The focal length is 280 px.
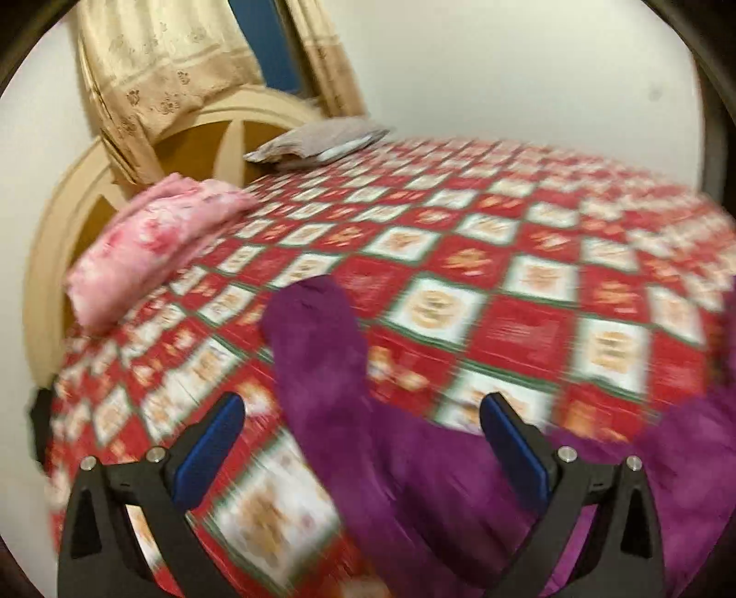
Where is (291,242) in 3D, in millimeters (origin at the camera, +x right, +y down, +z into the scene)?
(-120, -125, 475)

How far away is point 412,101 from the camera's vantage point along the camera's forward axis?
1.41m

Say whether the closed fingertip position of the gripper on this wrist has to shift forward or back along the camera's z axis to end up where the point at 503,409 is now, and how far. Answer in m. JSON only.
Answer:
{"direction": "back", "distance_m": 0.039}

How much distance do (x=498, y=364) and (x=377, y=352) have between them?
4.37 inches

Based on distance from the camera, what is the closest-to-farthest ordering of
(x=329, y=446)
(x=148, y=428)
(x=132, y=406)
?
1. (x=329, y=446)
2. (x=148, y=428)
3. (x=132, y=406)

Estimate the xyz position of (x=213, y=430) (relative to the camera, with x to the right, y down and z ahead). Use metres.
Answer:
(-0.050, 0.040, 0.081)

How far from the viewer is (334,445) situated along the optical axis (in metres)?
0.18

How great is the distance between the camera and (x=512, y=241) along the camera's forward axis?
340 millimetres

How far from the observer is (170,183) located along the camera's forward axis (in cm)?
66.3

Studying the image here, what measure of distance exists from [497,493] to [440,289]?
21.8 cm

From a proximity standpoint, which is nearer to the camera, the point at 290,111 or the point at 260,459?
the point at 260,459

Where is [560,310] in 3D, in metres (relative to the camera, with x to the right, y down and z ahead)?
(0.206, -0.003, 0.236)

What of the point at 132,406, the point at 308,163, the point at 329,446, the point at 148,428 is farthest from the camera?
the point at 308,163

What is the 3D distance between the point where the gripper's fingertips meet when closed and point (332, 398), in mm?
66

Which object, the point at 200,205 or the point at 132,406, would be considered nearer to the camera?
the point at 132,406

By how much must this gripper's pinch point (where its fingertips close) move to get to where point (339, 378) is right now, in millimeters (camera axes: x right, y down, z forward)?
(-14, 12, 66)

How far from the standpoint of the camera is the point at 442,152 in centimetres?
81.5

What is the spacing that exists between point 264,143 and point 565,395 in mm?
1357

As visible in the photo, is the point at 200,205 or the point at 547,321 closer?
the point at 547,321

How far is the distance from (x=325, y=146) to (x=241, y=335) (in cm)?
89.8

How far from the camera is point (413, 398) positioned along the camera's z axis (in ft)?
0.71

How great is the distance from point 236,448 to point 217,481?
0.115 feet

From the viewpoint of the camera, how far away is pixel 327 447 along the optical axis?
17.7 cm

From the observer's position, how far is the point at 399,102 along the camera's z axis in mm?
1442

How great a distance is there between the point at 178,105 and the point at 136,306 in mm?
773

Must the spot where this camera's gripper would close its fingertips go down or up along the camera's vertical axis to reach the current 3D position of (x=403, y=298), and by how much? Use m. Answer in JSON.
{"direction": "up", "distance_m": 0.051}

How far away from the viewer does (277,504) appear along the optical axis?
16.4 cm
